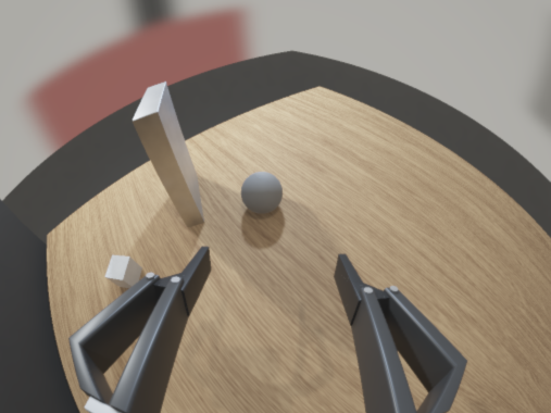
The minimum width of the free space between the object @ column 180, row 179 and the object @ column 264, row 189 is 7.0 centimeters.
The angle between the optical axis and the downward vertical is 40 degrees.
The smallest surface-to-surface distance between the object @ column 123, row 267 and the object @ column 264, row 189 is 19.7 centimeters.
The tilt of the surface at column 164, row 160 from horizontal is 90 degrees.
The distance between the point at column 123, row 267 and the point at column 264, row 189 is 24.3 centimeters.
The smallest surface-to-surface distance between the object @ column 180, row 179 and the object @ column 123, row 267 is 10.4 centimeters.
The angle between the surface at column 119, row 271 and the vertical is 89 degrees.
